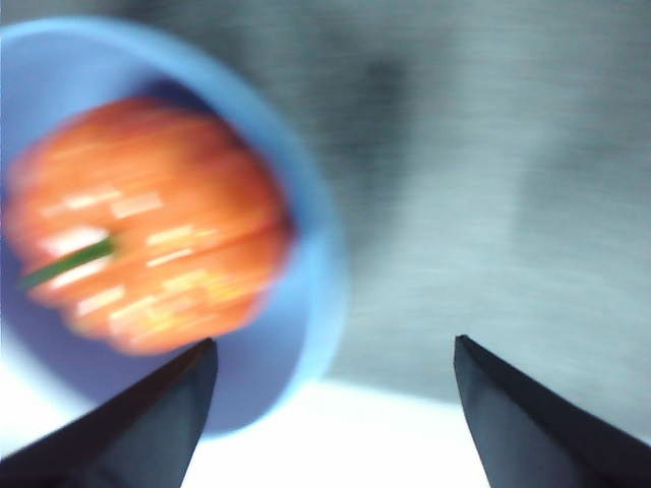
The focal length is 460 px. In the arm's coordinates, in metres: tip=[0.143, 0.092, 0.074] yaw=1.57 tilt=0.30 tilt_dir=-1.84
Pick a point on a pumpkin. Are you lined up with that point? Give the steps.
Pumpkin: pixel (148, 226)
Where the gripper would land: (379, 278)
Error right in the picture ≈ -0.058 m
Error up in the picture ≈ 0.029 m
Picture right, in the arm's axes = (cos(yaw), sin(yaw)) = (cos(1.57), sin(1.57)) = (0.001, 1.000)
Picture up, in the arm's axes = (-sin(yaw), cos(yaw)) = (-1.000, 0.001)
Move = error right * picture right + error up * picture up = -0.058 * (0.001, 1.000) + 0.029 * (-1.000, 0.001) = (-0.029, -0.058) m
Goal = tip + move = (0.143, 0.092) + (-0.029, -0.058) = (0.114, 0.034) m
Distance to move = sqrt((-0.029)^2 + (-0.058)^2) = 0.065 m
Lined up (within 0.02 m)? 0.065 >= 0.02, so no
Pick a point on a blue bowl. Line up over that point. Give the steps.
Blue bowl: pixel (66, 66)
Where the gripper would land: (379, 278)
Error right in the picture ≈ -0.095 m
Error up in the picture ≈ 0.074 m
Picture right, in the arm's axes = (cos(yaw), sin(yaw)) = (cos(1.57), sin(1.57)) = (0.001, 1.000)
Picture up, in the arm's axes = (-sin(yaw), cos(yaw)) = (-1.000, 0.001)
Move = error right * picture right + error up * picture up = -0.095 * (0.001, 1.000) + 0.074 * (-1.000, 0.001) = (-0.074, -0.095) m
Goal = tip + move = (0.143, 0.092) + (-0.074, -0.095) = (0.069, -0.003) m
Distance to move = sqrt((-0.074)^2 + (-0.095)^2) = 0.120 m
Lined up to begin with (within 0.02 m)? 0.120 >= 0.02, so no
